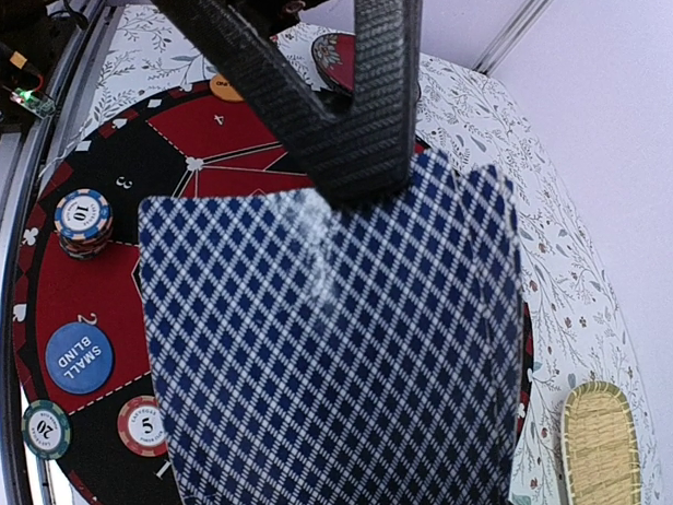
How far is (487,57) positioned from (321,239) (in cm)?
80.3

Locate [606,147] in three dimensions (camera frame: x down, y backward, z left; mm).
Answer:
(-173, -486, -447)

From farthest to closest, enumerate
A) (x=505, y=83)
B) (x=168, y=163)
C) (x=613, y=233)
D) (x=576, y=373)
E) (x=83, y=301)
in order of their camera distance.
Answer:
(x=505, y=83), (x=613, y=233), (x=576, y=373), (x=168, y=163), (x=83, y=301)

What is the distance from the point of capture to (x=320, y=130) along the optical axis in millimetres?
63

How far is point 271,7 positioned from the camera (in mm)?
82

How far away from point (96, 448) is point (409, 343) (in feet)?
0.749

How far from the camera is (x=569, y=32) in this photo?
0.506 meters

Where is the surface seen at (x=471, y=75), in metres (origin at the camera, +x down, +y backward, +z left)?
(-0.332, -0.616, -0.254)

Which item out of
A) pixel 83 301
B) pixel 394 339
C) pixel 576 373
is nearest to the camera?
pixel 394 339

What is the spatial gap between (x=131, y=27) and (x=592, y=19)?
2.376ft

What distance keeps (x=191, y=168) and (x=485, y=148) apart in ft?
1.337

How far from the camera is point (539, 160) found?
1.854 feet

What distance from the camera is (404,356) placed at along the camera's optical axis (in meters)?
0.058

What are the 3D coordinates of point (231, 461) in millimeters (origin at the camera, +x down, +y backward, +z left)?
(32, -50, 16)

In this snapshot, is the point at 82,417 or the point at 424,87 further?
the point at 424,87

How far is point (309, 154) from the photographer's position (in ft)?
0.213

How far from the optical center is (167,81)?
1.093 feet

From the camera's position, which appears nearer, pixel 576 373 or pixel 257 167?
pixel 257 167

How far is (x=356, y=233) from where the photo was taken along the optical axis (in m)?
0.063

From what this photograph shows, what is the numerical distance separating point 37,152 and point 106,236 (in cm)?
13.8

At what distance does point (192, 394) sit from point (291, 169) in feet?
0.993

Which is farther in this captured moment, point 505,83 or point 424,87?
point 505,83

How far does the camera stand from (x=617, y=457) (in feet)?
1.017
